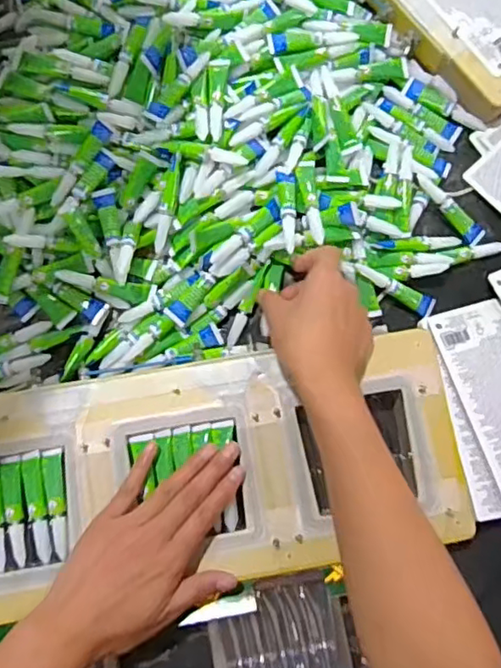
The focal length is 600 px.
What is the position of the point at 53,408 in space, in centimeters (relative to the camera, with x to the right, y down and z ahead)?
(-15.5, 5.9, 47.5)

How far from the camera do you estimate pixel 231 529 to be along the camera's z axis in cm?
46.3

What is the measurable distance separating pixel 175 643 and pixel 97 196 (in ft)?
1.22

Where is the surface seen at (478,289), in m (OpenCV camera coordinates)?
(0.202, -0.039, 0.531)

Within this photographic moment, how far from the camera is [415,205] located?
0.53m

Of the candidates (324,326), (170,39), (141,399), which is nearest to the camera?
(324,326)

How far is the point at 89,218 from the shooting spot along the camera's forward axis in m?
0.51

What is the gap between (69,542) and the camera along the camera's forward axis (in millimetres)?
457

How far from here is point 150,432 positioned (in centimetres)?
47.8

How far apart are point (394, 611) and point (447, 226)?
1.116 feet

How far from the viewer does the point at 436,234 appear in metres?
0.55

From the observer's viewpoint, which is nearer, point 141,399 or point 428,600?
point 428,600

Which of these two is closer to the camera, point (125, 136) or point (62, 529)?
point (62, 529)

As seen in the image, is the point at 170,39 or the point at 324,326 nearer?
the point at 324,326

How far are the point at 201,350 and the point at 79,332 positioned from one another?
0.11 meters

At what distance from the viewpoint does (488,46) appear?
538 millimetres

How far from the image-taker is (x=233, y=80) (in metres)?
0.53

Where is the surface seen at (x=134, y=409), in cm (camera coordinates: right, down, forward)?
(-9.2, 6.0, 47.7)

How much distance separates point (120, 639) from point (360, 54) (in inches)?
20.64

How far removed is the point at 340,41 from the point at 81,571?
49.4 cm

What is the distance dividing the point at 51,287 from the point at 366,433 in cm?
29.2

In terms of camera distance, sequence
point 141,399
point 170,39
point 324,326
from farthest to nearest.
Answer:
point 170,39, point 141,399, point 324,326

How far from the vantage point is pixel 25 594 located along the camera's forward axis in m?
0.45
